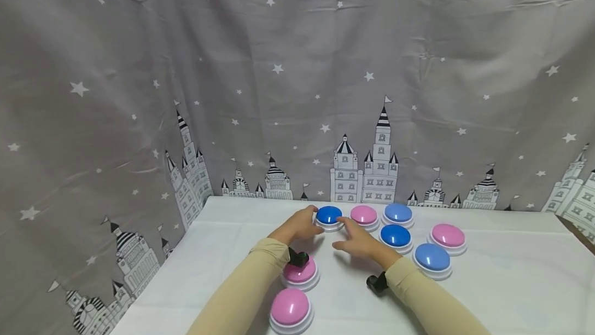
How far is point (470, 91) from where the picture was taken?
554 mm

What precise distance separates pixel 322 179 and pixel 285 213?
0.516 feet

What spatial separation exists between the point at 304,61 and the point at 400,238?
52.8cm

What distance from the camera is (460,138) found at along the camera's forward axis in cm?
61.1

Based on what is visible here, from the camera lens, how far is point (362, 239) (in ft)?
1.833

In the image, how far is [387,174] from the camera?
2.392 ft

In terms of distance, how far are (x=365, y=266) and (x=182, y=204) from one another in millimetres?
495

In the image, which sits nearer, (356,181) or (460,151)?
(460,151)

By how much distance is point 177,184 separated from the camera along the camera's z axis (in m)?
0.697

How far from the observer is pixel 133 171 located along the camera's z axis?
529 mm

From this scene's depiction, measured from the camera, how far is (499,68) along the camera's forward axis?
51.0 cm

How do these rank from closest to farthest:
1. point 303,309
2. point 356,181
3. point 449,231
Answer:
point 303,309
point 449,231
point 356,181

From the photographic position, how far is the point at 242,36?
57.9 centimetres

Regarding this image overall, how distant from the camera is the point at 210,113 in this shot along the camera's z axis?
28.96 inches

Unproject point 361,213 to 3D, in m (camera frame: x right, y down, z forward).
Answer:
(0.174, 0.138, 0.712)

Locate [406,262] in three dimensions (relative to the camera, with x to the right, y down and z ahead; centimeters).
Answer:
(20.3, 19.6, 48.3)

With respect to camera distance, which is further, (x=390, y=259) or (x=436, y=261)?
(x=436, y=261)

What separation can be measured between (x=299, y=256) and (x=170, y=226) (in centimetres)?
34.6

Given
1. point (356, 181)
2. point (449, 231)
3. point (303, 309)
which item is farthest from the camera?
point (356, 181)

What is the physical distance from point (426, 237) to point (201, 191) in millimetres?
663

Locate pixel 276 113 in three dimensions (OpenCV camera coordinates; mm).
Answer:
(-52, -152, 674)

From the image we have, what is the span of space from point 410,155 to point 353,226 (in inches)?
10.45
